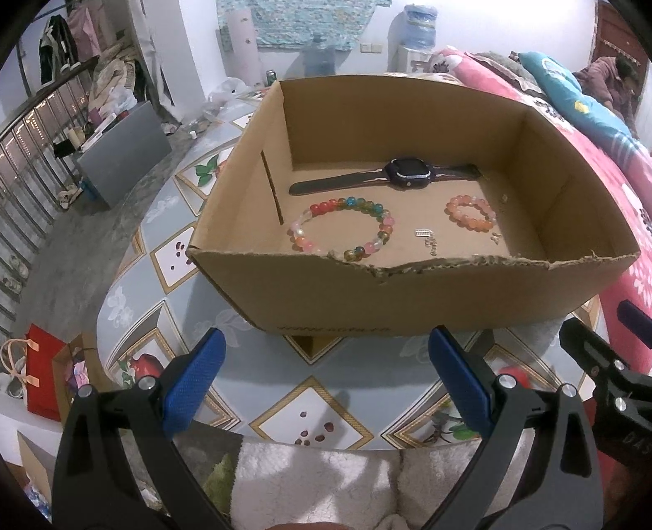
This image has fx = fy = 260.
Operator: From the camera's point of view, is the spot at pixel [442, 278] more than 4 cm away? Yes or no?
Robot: Yes
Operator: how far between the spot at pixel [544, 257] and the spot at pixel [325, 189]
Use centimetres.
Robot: 26.2 cm
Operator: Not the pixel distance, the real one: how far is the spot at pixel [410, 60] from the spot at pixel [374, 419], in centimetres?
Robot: 218.3 cm
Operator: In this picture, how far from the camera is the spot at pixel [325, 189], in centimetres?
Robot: 27.0 cm
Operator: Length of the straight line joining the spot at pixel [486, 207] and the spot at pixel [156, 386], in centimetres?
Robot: 31.0 cm
